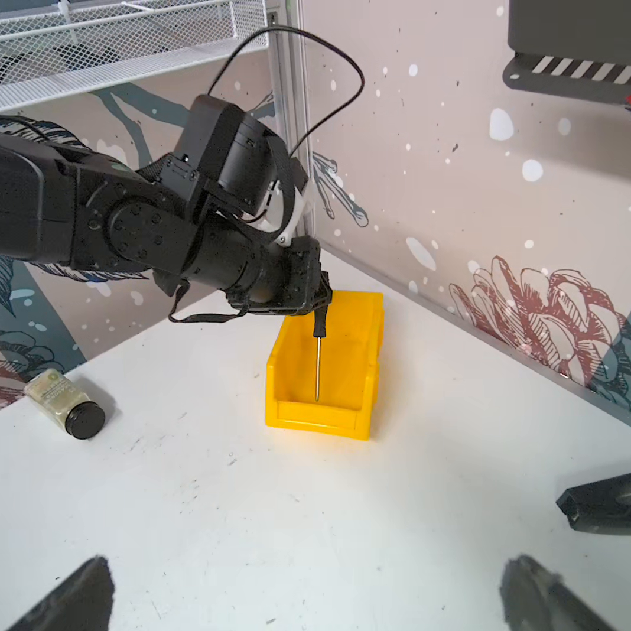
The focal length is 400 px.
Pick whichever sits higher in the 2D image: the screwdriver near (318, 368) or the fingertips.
the screwdriver near (318, 368)

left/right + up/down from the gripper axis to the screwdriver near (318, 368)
1.7 cm right, 16.8 cm down

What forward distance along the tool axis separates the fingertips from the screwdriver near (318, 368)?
39.2 cm

